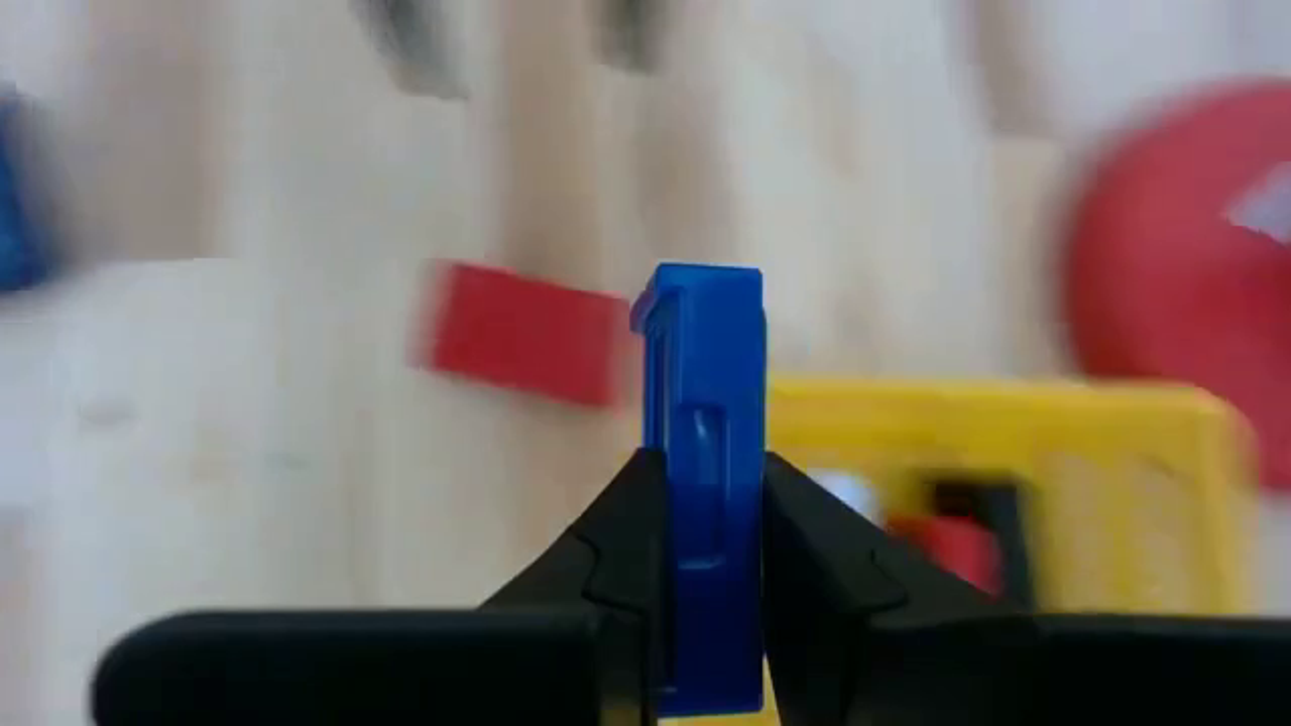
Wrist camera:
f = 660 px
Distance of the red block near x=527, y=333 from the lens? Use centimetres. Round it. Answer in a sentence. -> In this image, the depth of the red block near x=527, y=333 is roughly 20 cm.
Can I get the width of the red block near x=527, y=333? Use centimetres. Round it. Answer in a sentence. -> The red block near x=527, y=333 has a width of 3 cm.
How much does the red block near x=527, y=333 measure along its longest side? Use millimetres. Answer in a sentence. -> Tip to tip, the red block near x=527, y=333 measures about 57 mm.
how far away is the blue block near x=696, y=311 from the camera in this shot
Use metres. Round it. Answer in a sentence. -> The range from the camera to the blue block near x=696, y=311 is 0.09 m.
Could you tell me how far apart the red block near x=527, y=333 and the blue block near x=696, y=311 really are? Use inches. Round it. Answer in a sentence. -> Measured in 3D, the distance from the red block near x=527, y=333 to the blue block near x=696, y=311 is 5 in.
